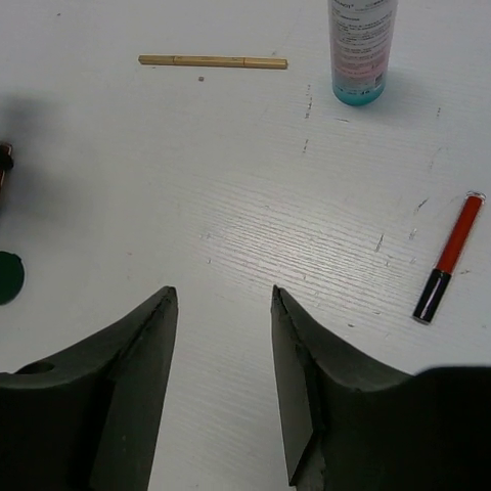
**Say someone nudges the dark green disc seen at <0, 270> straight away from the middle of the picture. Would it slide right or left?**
left

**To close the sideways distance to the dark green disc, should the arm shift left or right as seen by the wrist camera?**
left

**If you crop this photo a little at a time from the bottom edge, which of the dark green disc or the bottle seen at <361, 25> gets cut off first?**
the dark green disc

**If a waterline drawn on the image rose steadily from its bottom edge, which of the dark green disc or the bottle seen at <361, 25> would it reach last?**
the bottle

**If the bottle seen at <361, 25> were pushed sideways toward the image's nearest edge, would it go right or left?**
right

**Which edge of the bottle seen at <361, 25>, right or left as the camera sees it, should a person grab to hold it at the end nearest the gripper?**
left

